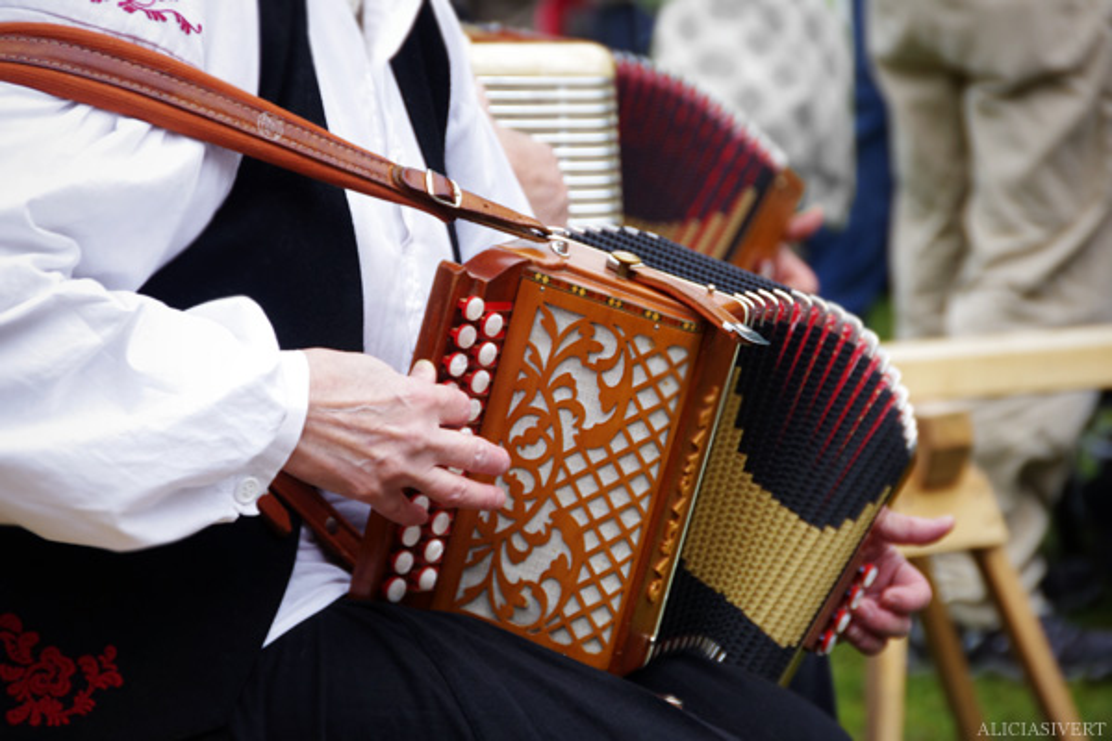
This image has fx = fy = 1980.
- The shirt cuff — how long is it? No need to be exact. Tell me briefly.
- Lengthwise, the shirt cuff comes in at around 0.1 m.
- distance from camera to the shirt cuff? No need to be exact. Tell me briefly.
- In camera coordinates, the shirt cuff has a depth of 1.2 m.
